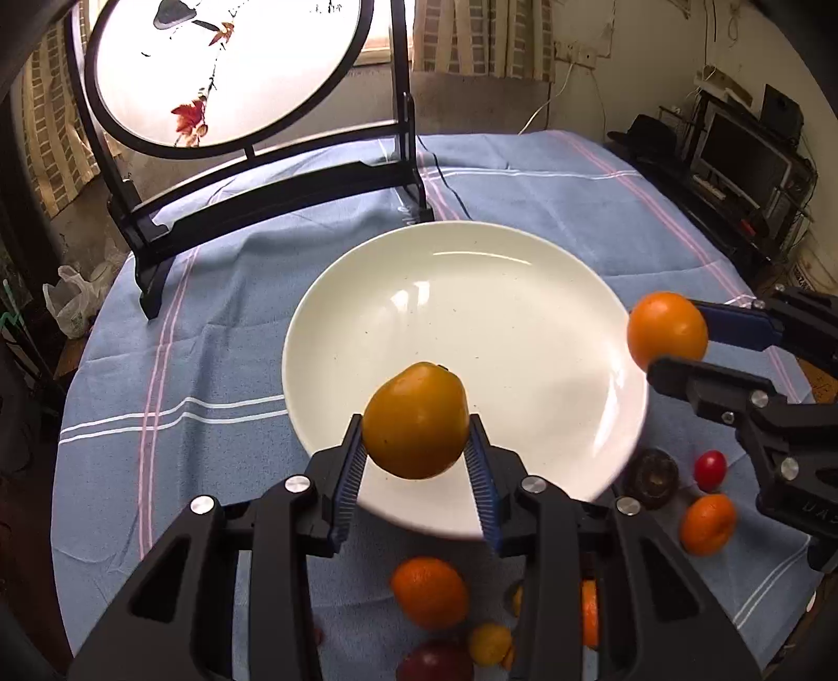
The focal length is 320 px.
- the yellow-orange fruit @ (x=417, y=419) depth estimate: 10 cm
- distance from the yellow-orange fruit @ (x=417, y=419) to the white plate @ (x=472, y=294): 19 cm
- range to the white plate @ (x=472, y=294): 27 cm
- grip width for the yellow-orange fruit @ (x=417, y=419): 4 cm
